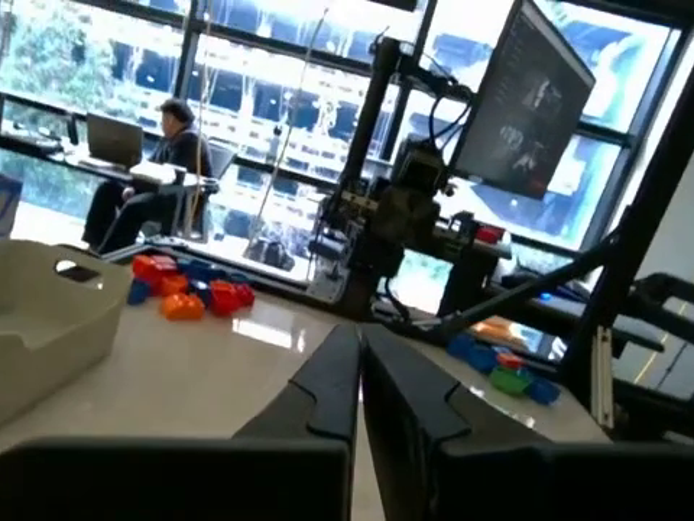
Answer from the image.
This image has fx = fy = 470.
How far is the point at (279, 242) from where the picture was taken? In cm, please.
~352.1 centimeters.
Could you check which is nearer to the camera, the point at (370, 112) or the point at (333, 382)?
The point at (333, 382).
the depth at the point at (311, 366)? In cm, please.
~8.0 centimeters.
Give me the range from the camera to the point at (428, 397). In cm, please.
~7.0 centimeters.
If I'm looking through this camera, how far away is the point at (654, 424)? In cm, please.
~78.1 centimeters.
